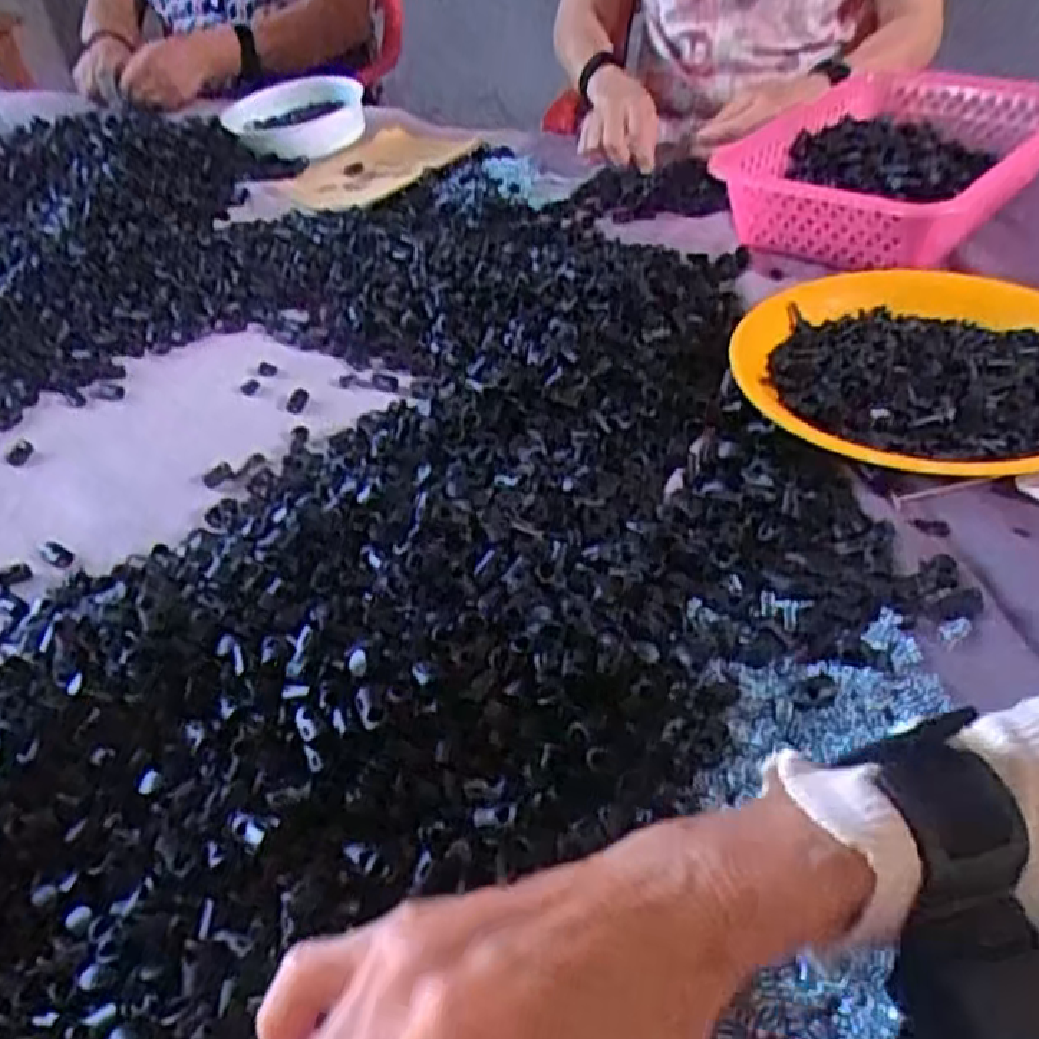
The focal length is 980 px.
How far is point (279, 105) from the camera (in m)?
1.102
